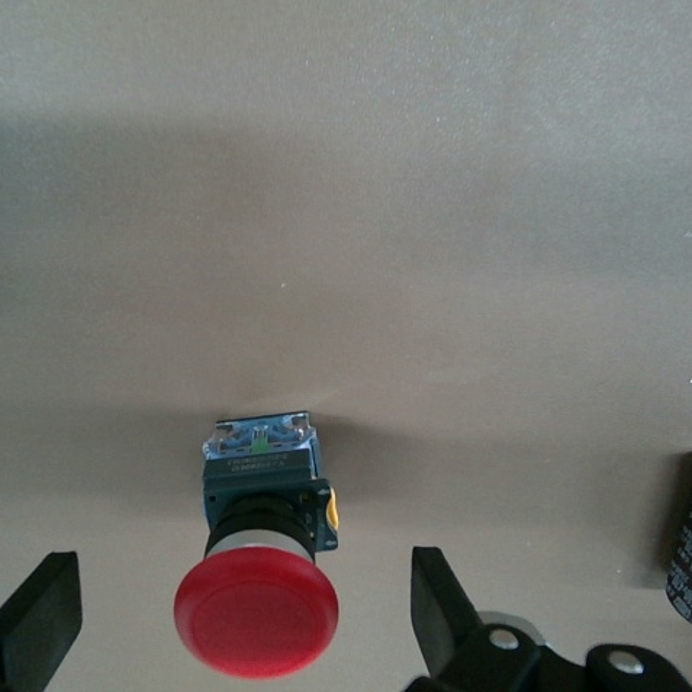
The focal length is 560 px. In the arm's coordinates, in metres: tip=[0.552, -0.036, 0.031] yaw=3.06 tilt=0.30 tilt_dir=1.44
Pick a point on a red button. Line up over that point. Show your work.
Red button: pixel (256, 612)
Where the gripper would land: (249, 562)
Gap right in the image ≈ 0.005 m
Gap up in the image ≈ 0.017 m, after correcting for the viewing angle (in raw pixels, the point is below the landing spot)
Image right, in the arm's axes = (cos(yaw), sin(yaw)) = (cos(3.06), sin(3.06)) = (-0.997, 0.082)
Image up, in the arm's axes = (-sin(yaw), cos(yaw)) = (-0.082, -0.997)
Move = gap right × image right + gap up × image up = 0.005 × (-0.997, 0.082) + 0.017 × (-0.082, -0.997) = (-0.006, -0.017) m
Target = tip + move = (0.552, -0.036) + (-0.006, -0.017) = (0.546, -0.053) m
Length of the move = √((-0.006)² + (-0.017)²) = 0.018 m
Lined up already (within 0.02 m)? 0.018 < 0.02, so yes
